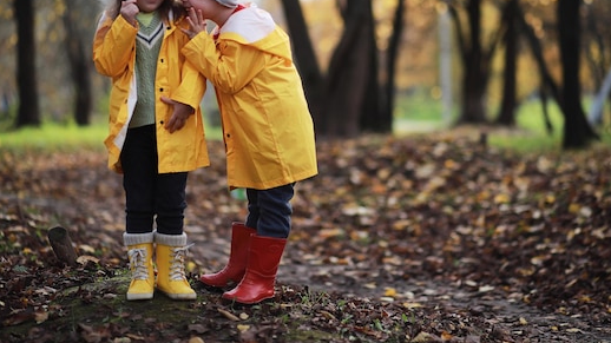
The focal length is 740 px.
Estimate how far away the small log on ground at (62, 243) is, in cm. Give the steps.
Edges: (54, 226), (70, 266)
Physical size ≈ 26.1 cm
Size in pixels = √((70 − 54)² + (266 − 226)²) = 43 px
Distance from the camera = focal length × physical size / size in pixels = 740 × 26.1 / 43 = 449.2 cm
